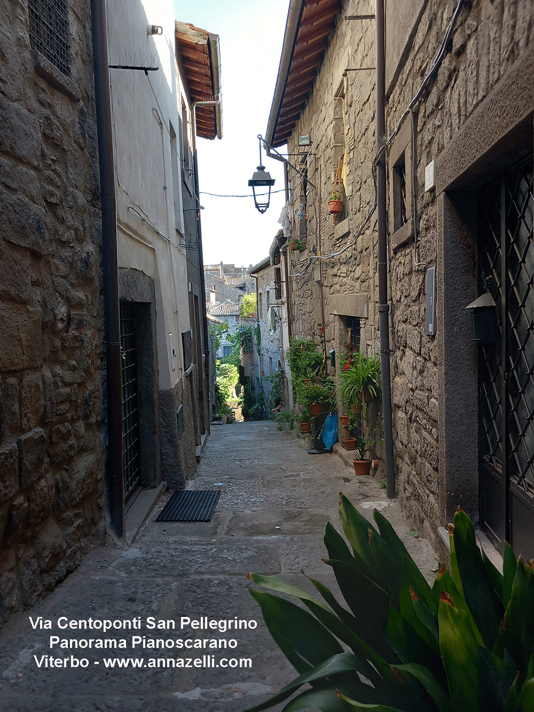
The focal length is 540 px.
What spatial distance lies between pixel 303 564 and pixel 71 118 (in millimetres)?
2791

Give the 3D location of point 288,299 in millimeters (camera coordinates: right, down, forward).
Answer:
(470, -1260, 12094)

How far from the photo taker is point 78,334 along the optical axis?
3.01 m

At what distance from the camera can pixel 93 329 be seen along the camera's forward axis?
3271 mm

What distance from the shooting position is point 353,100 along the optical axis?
587 centimetres

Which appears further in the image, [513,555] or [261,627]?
[261,627]

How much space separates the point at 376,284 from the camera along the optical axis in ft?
16.7

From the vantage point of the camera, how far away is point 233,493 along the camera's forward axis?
5121mm

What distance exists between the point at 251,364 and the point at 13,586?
2173 centimetres

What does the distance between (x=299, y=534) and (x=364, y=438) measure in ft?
7.15

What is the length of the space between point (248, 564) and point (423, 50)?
10.4 feet

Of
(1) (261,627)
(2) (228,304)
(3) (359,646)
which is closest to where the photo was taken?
(3) (359,646)

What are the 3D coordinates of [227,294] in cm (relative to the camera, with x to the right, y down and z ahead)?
(-315, -487, 4306)

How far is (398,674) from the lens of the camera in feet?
4.42

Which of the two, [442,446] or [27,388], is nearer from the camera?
[27,388]

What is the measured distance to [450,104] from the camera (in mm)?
2744

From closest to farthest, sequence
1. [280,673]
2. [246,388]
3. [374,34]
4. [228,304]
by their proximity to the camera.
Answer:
[280,673]
[374,34]
[246,388]
[228,304]

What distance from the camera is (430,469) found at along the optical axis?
333 centimetres

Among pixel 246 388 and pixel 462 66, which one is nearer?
pixel 462 66

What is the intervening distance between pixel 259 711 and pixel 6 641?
124 centimetres

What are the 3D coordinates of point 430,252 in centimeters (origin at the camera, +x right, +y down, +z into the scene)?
(98, -62, 324)

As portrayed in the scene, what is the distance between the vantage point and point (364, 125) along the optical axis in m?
5.38

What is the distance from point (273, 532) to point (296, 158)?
8606 millimetres
